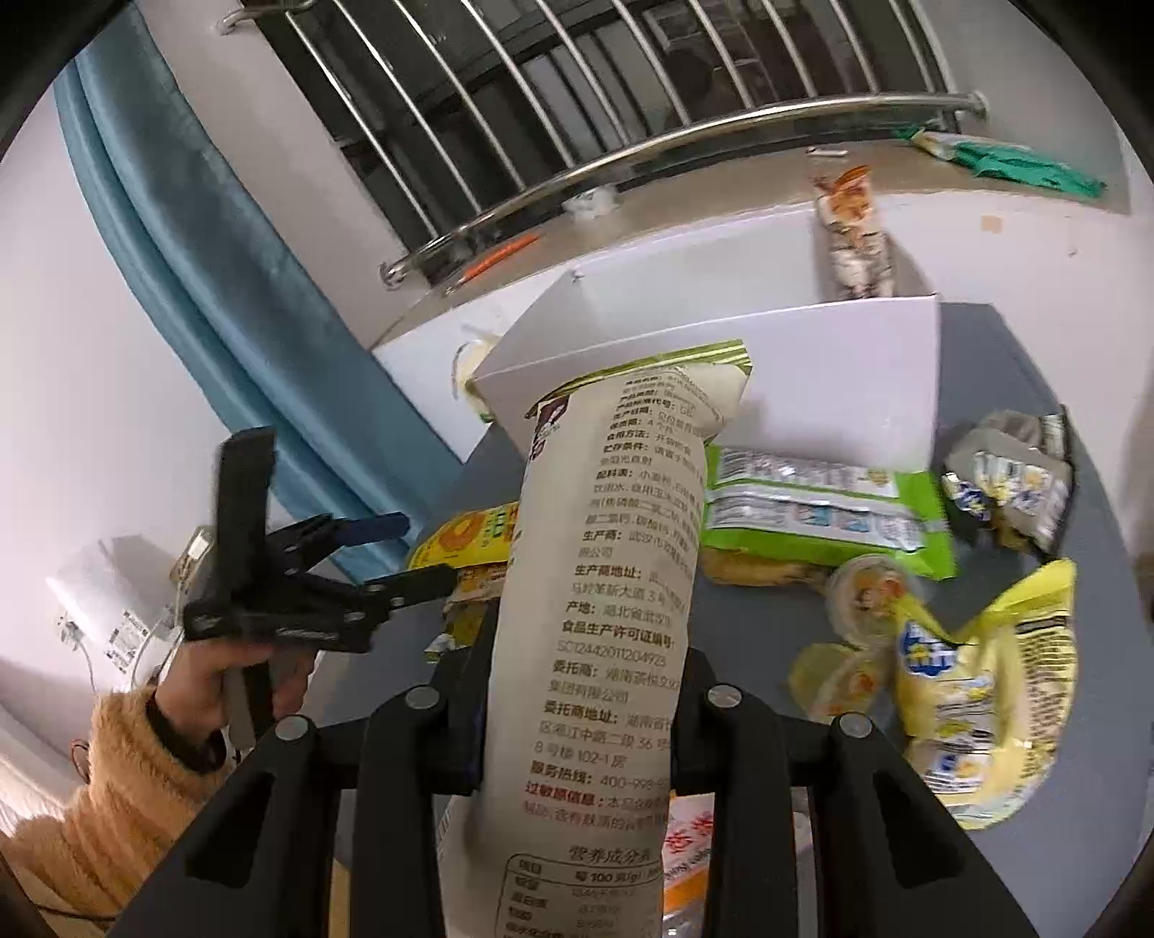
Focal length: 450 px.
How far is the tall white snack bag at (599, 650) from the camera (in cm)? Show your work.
Physical span: about 3.9 cm
Opposite edges: (494, 634), (685, 664)
Apparent span = sqrt((685 - 494)^2 + (664 - 634)^2) = 193 px
Depth = focal length * physical span / apparent span = 450 * 3.9 / 193 = 9.1 cm
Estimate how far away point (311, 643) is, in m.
0.185
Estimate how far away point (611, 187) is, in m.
0.609
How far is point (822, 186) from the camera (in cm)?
19.6
